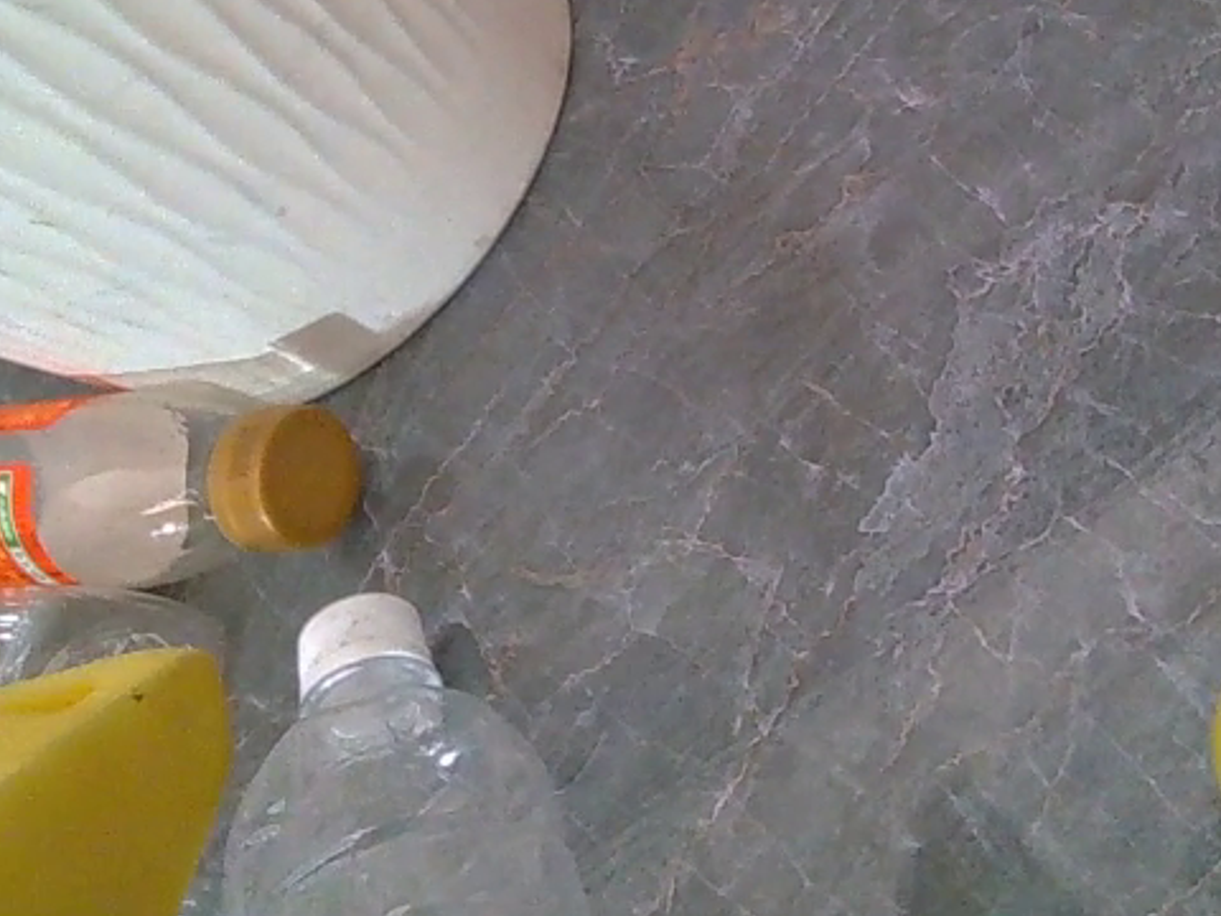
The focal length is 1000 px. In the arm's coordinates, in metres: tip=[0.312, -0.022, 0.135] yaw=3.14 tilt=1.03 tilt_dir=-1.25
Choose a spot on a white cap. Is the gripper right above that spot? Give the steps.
White cap: at (365, 627)
Spot straight below the gripper: (1015, 773)
Offset right in the picture ≈ -0.140 m
Offset up in the picture ≈ 0.034 m
Picture right, in the arm's axes = (cos(yaw), sin(yaw)) = (cos(3.14), sin(3.14)) = (-1.000, 0.002)
Picture up, in the arm's axes = (-sin(yaw), cos(yaw)) = (-0.002, -1.000)
Move = offset right * picture right + offset up * picture up = -0.140 * (-1.000, 0.002) + 0.034 * (-0.002, -1.000) = (0.140, -0.034) m
Goal = tip + move = (0.312, -0.022) + (0.140, -0.034) = (0.452, -0.056) m
Distance to move = sqrt(0.140^2 + (-0.034)^2) = 0.144 m
Lined up (within 0.02 m)? 0.144 >= 0.02, so no
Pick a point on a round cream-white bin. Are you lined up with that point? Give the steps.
Round cream-white bin: at (235, 29)
Spot straight below the gripper: (1015, 773)
Offset right in the picture ≈ -0.125 m
Offset up in the picture ≈ 0.148 m
Picture right, in the arm's axes = (cos(yaw), sin(yaw)) = (cos(3.14), sin(3.14)) = (-1.000, 0.002)
Picture up, in the arm's axes = (-sin(yaw), cos(yaw)) = (-0.002, -1.000)
Move = offset right * picture right + offset up * picture up = -0.125 * (-1.000, 0.002) + 0.148 * (-0.002, -1.000) = (0.125, -0.148) m
Goal = tip + move = (0.312, -0.022) + (0.125, -0.148) = (0.437, -0.170) m
Distance to move = sqrt(0.125^2 + (-0.148)^2) = 0.194 m
Lined up (within 0.02 m)? 0.194 >= 0.02, so no
